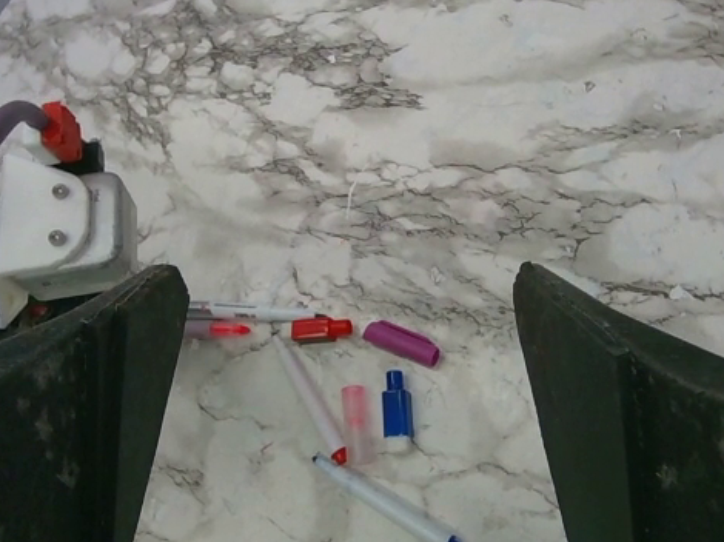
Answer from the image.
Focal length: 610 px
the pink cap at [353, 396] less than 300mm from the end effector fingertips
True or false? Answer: true
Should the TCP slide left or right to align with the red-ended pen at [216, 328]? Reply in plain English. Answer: To grasp the red-ended pen at [216, 328], the jaws have to slide left.
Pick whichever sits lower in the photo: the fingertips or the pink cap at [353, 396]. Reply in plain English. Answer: The pink cap at [353, 396] is lower in the photo.
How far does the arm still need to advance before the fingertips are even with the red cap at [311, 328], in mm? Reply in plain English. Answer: Only counting the approach direction, the red cap at [311, 328] is forward of the fingertip plane by 85mm.
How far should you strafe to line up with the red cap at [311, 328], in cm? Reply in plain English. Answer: The side offset from the fingertips to the red cap at [311, 328] works out to 2.6cm left.
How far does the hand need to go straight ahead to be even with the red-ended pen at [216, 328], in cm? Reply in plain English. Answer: Looking down the gripper's axis, the fingertips are behind the red-ended pen at [216, 328] by 9.8cm.
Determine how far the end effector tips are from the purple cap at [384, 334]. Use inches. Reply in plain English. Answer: The purple cap at [384, 334] lies roughly 7.4in from the fingertips.
